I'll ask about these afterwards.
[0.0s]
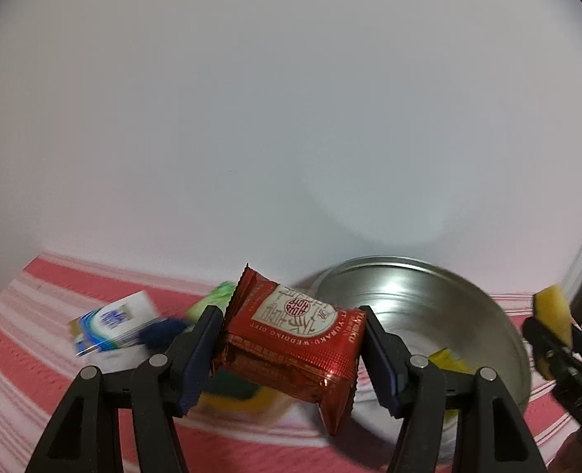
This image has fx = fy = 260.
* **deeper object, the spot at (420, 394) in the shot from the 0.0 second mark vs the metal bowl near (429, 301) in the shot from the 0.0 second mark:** The metal bowl near (429, 301) in the shot from the 0.0 second mark
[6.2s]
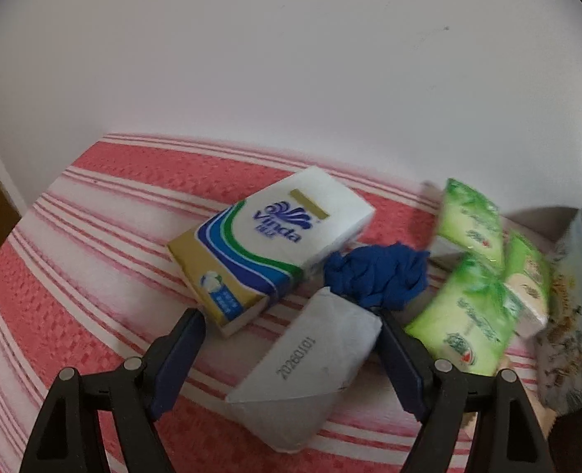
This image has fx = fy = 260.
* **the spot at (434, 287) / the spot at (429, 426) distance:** 0.106 m
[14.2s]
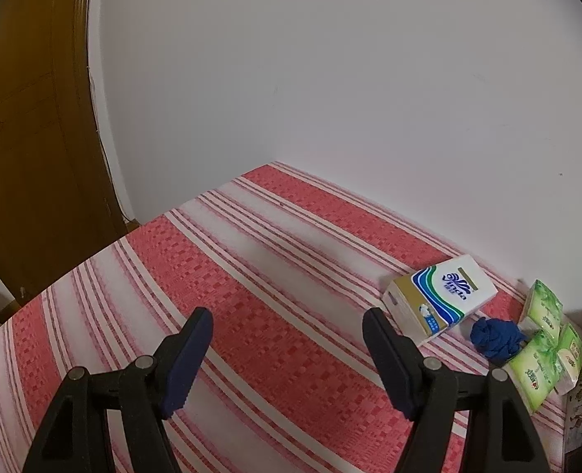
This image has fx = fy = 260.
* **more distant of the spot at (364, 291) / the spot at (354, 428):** The spot at (364, 291)
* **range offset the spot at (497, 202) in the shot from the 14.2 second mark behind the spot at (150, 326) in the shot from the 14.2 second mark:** 0.029 m
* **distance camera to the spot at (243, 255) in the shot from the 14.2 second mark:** 0.243 m
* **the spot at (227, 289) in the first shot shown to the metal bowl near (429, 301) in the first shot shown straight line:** 0.256 m
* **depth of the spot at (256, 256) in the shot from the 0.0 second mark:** 0.322 m
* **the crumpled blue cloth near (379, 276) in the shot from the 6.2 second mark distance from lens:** 0.114 m
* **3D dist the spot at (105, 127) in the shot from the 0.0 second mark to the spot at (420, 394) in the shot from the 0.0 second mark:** 0.370 m
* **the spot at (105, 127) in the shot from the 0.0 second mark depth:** 0.233 m
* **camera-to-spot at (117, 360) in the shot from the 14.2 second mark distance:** 0.147 m
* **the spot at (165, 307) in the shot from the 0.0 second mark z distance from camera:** 0.282 m
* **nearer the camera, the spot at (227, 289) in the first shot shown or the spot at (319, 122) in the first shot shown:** The spot at (319, 122) in the first shot shown
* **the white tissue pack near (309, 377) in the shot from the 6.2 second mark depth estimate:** 0.083 m
